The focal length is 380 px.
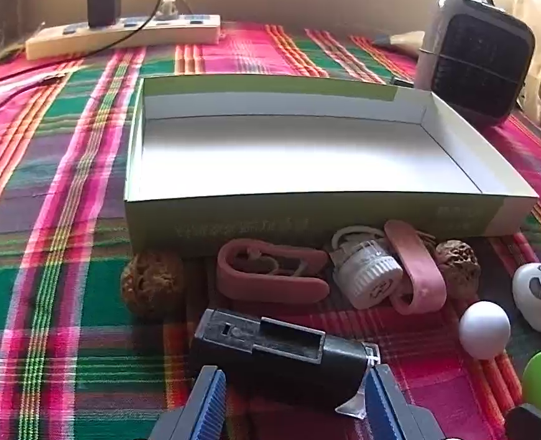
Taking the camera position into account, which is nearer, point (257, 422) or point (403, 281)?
point (257, 422)

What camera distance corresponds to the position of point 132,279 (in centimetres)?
14.0

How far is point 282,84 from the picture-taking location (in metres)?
0.277

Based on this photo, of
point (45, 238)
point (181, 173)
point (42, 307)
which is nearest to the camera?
point (42, 307)

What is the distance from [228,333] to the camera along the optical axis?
0.417ft

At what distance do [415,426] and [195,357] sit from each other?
7.6 cm

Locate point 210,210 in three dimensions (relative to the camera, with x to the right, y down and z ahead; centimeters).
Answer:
(-2.5, -0.4, 15.7)

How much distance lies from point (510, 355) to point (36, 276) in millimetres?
235

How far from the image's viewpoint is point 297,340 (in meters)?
0.128

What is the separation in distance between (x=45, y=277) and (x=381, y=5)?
0.676 meters

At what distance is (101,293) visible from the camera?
15.6cm

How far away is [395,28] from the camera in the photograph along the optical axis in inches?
24.65

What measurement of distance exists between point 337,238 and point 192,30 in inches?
14.51

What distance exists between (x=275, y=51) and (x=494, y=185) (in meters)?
0.314

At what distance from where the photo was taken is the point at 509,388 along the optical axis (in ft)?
0.457

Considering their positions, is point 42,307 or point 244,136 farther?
point 244,136

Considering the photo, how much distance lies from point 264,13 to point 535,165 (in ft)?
1.603

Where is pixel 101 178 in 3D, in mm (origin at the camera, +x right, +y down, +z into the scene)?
(-101, -27, 215)

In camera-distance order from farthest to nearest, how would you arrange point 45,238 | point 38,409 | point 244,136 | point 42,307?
point 244,136 > point 45,238 > point 42,307 > point 38,409

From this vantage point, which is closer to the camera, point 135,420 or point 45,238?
point 135,420

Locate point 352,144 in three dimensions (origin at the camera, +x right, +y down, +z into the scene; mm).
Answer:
(60, -57, 276)

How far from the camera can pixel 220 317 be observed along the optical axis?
0.133 metres

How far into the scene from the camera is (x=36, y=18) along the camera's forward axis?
50.7 centimetres
